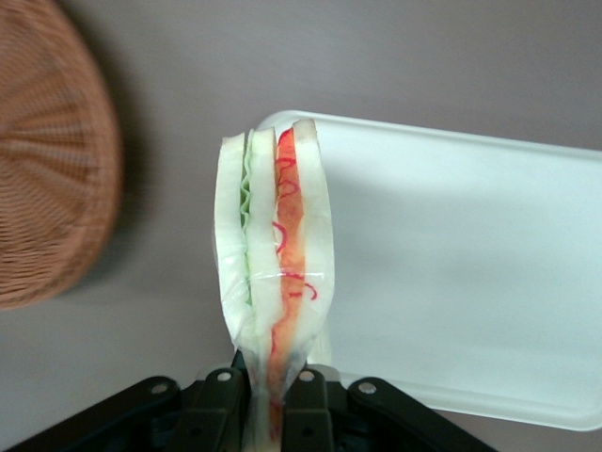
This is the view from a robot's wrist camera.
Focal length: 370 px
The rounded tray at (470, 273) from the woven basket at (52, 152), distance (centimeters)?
38.2 centimeters
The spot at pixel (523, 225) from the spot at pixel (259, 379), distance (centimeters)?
28.2 centimeters
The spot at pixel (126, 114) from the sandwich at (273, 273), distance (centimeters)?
25.4 centimeters
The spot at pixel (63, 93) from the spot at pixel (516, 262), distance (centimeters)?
40.8 centimeters
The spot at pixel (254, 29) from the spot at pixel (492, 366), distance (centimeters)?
37.2 centimeters
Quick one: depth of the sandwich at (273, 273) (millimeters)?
129 millimeters
